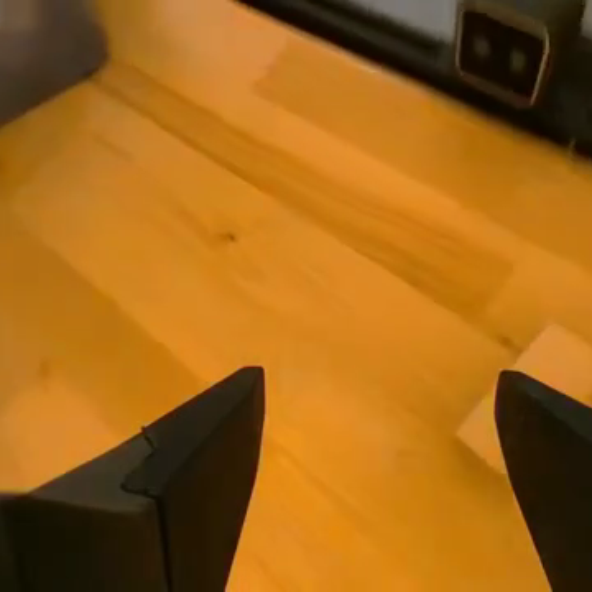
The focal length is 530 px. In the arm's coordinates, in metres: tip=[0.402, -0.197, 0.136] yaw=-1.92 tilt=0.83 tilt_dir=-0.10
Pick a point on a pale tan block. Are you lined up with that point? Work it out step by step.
Pale tan block: at (561, 360)
Spot straight below the gripper: (443, 481)
Offset right in the picture ≈ 0.056 m
Offset up in the picture ≈ 0.047 m
Picture right, in the arm's axes = (cos(yaw), sin(yaw)) = (cos(-1.92), sin(-1.92)) = (-0.342, -0.940)
Picture up, in the arm's axes = (-sin(yaw), cos(yaw)) = (0.940, -0.342)
Move = offset right * picture right + offset up * picture up = 0.056 * (-0.342, -0.940) + 0.047 * (0.940, -0.342) = (0.025, -0.069) m
Goal = tip + move = (0.402, -0.197) + (0.025, -0.069) = (0.427, -0.266) m
Length of the move = sqrt(0.025^2 + (-0.069)^2) = 0.073 m
Lined up (within 0.02 m)? 0.073 >= 0.02, so no
